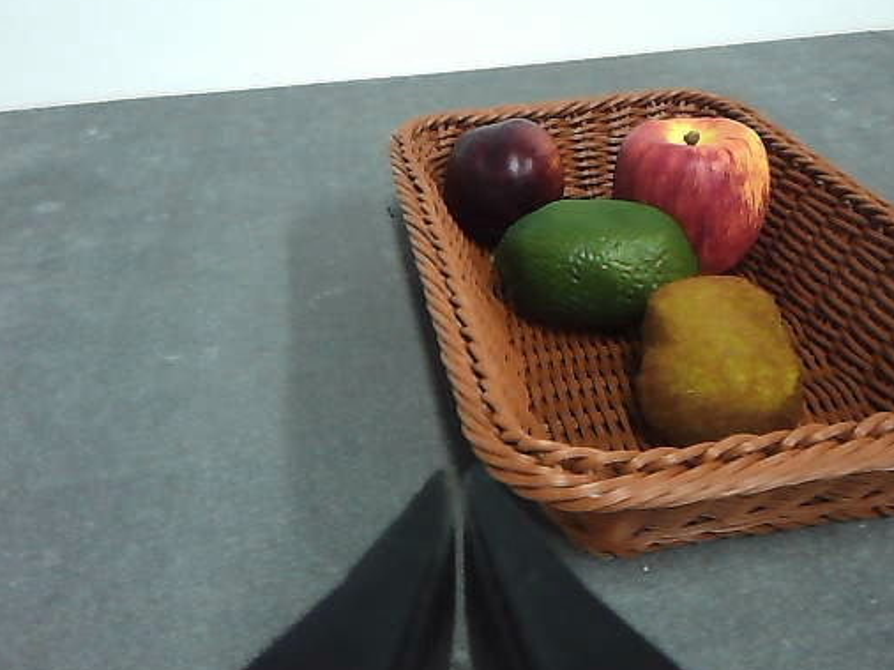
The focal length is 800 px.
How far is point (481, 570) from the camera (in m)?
0.098
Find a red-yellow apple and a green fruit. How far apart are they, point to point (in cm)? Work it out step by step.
Red-yellow apple: at (697, 186), depth ≈ 34.6 cm
Green fruit: at (596, 260), depth ≈ 31.7 cm
Gap across the image ≈ 5.8 cm
Depth gap = 34.6 - 31.7 = 2.9 cm
Total distance = √(gap across the image² + depth gap²) = √(5.8² + 2.9²) = 6.5 cm
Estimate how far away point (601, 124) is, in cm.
45.1
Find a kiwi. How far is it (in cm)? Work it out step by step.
Pixel: (719, 357)
Opposite edges: (638, 369), (792, 344)
Span in the image = √((792 - 638)² + (369 - 344)²) = 156 px
True span ≈ 5.0 cm
Distance from the camera = focal length × true span / span in the image = 800 × 5.0 / 156 = 25.6 cm
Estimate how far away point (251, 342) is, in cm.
37.0
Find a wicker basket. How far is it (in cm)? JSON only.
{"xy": [492, 388], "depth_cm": 23.2}
